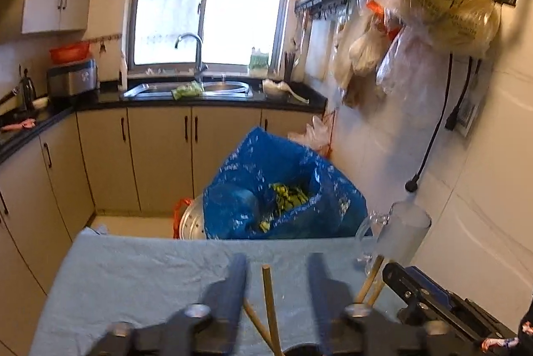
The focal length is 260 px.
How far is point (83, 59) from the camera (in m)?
1.193
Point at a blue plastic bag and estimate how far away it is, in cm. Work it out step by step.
Pixel: (238, 197)
Edges: (210, 183), (351, 182)
Size in pixels = √((351 − 210)² + (183 − 182)²) = 141 px
Physical size ≈ 40.5 cm
Distance from the camera = focal length × physical size ÷ size in pixels = 260 × 40.5 ÷ 141 = 74.7 cm
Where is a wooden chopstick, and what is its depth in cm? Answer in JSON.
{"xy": [274, 341], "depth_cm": 20.3}
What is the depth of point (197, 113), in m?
1.235
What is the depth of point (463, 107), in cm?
44.7
